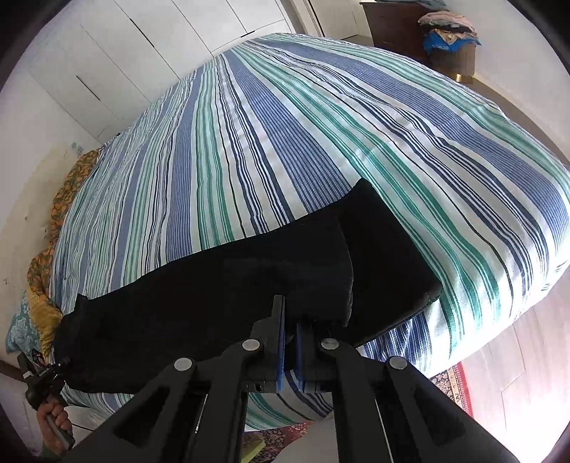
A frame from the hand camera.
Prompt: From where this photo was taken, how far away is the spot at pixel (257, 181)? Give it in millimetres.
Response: Looks like 271 mm.

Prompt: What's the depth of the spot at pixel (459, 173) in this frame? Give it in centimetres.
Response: Around 16.5 cm.

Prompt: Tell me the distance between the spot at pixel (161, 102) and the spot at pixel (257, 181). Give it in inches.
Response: Looks like 49.8 in.

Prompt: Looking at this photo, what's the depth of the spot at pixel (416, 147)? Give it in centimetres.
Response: Close to 20.0 cm.

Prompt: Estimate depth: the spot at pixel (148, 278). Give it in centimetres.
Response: About 26.1 cm from the camera.

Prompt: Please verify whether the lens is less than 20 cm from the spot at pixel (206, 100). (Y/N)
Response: N

